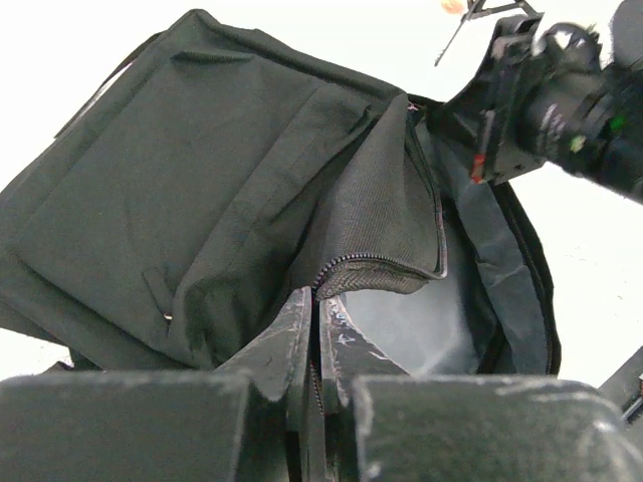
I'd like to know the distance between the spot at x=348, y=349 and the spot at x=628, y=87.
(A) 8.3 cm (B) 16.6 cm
(B) 16.6 cm
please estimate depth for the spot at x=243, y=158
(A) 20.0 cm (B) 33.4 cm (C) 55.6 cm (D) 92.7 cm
(B) 33.4 cm
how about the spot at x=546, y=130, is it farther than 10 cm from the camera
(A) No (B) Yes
(B) Yes
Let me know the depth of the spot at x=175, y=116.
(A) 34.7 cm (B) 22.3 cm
(A) 34.7 cm
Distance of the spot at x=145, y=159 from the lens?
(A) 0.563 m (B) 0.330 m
(B) 0.330 m
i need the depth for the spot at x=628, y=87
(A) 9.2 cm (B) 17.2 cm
(B) 17.2 cm
